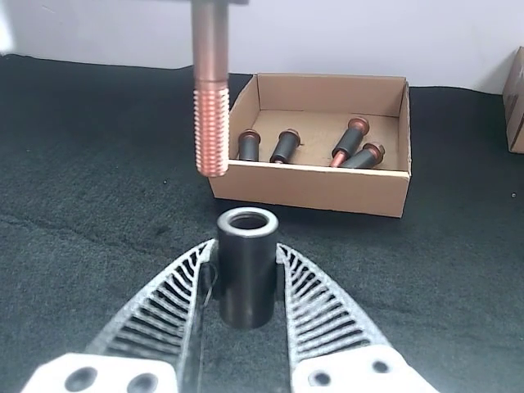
Input: Grasp planning: width of the black sleeve?
Output: Somewhere near 1.9 centimetres.
Input: What's the distance from my viewpoint to the black sleeve?
Output: Looks like 11.7 centimetres.
Input: Checking: how far is the cardboard box from my camera right now?
Output: 27.7 centimetres.
Input: How far does the black sleeve extend at its longest?
Output: It measures roughly 4.0 centimetres.
Input: How far from the black sleeve seen at (246, 274) is the cardboard box seen at (315, 186)?
Output: That's roughly 16.9 centimetres.
